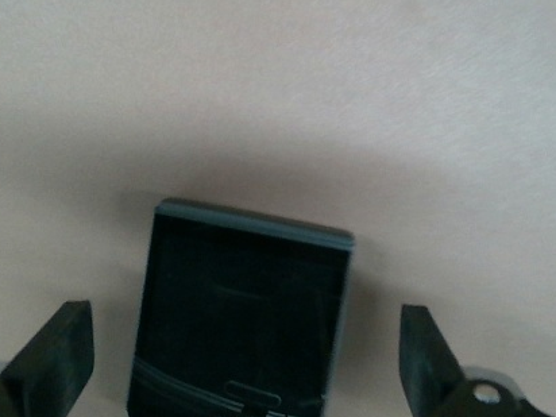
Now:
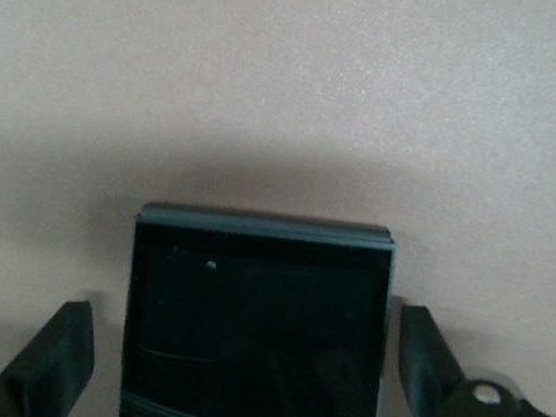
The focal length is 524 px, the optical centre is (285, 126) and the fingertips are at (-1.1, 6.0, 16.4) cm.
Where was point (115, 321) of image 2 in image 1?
[134, 295]
